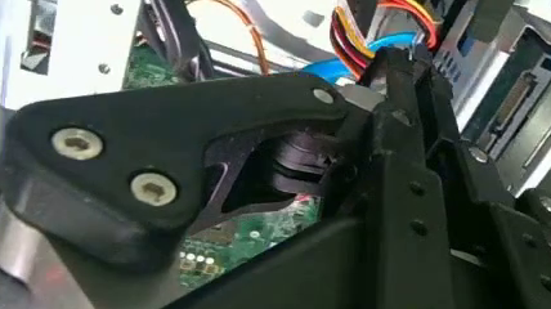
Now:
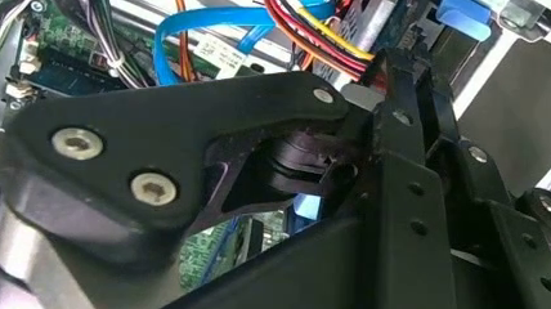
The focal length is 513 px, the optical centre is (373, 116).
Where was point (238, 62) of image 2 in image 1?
hidden
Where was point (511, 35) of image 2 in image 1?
out of view
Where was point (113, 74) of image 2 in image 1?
hidden
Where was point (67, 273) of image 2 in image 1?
on the gripper
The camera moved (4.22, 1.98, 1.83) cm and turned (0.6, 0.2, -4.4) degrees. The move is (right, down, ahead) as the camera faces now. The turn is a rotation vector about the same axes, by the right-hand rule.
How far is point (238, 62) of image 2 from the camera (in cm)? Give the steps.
In image 1: hidden, so can't triangulate
Depth by eye ≈ 27.0 cm
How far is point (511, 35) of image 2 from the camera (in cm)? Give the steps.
In image 1: out of view, so can't triangulate
Depth by eye ≈ 16.3 cm
